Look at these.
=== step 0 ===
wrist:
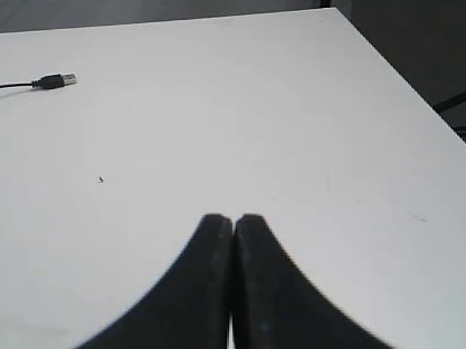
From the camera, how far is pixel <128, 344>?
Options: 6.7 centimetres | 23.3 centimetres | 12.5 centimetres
6.7 centimetres
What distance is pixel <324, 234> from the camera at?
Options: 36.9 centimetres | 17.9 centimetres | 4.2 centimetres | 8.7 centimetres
36.9 centimetres
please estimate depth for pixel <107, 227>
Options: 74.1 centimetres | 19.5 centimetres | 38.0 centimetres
38.0 centimetres
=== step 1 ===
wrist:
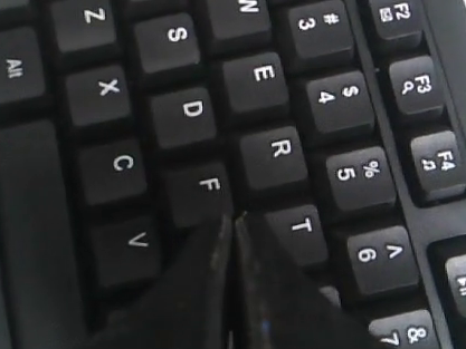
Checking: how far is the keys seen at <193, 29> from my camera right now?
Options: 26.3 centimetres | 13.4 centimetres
13.4 centimetres
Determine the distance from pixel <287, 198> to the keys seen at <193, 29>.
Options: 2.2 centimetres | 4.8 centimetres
4.8 centimetres
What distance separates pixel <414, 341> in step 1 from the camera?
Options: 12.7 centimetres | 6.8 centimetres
12.7 centimetres
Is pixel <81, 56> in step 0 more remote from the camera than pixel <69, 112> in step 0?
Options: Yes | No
Yes
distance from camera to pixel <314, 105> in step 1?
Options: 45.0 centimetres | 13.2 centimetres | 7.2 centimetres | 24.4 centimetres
13.2 centimetres
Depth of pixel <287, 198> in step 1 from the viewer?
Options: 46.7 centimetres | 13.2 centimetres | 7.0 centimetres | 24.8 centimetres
13.2 centimetres
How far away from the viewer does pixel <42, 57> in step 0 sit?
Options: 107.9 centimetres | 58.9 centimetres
58.9 centimetres
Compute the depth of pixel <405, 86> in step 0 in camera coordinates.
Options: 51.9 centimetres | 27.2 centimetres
51.9 centimetres
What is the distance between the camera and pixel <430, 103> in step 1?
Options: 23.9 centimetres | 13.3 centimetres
13.3 centimetres
